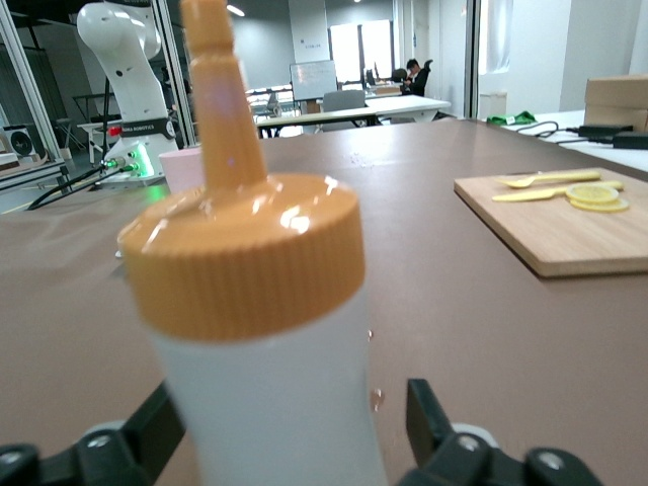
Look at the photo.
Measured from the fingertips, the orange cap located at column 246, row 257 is 11.3 cm away.
